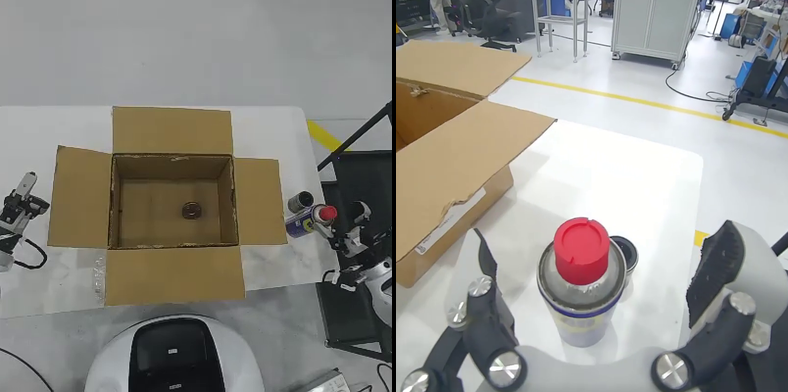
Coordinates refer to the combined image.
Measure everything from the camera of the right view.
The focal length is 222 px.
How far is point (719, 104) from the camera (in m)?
2.198
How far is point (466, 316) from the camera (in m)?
0.077
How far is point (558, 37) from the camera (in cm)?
366.8
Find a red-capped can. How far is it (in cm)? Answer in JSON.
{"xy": [581, 278], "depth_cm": 12.9}
